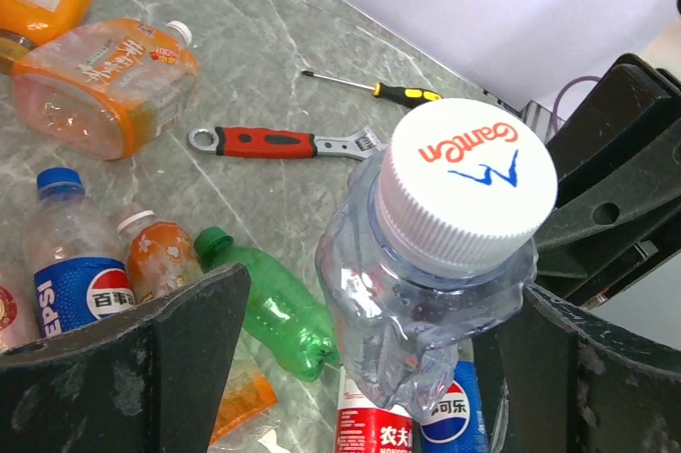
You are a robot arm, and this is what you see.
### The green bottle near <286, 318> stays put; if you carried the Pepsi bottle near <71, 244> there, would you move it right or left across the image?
Right

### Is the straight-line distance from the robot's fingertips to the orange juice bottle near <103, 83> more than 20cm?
Yes

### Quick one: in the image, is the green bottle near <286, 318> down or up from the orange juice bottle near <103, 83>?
Down

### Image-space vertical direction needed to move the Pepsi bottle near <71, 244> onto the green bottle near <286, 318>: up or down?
Down

